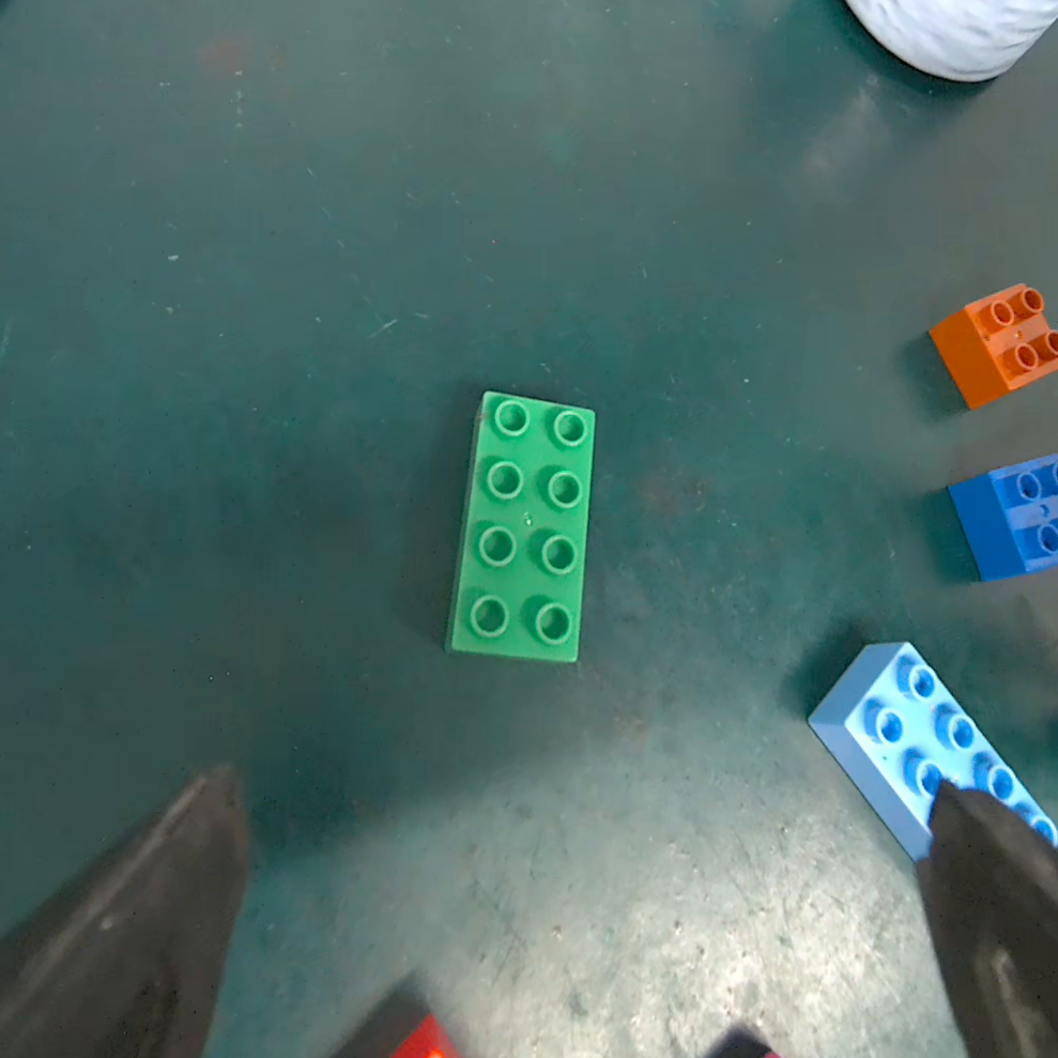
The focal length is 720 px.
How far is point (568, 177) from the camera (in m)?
0.243
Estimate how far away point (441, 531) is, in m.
0.197
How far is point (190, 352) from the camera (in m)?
0.194
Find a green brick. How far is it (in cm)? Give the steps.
Pixel: (527, 472)
Edges: (511, 656), (544, 401)
Apparent size = sqrt((544 - 511)^2 + (656 - 401)^2) = 257 px
Actual size: about 6.3 cm
Distance from the camera = focal length * actual size / apparent size = 720 * 6.3 / 257 = 17.6 cm
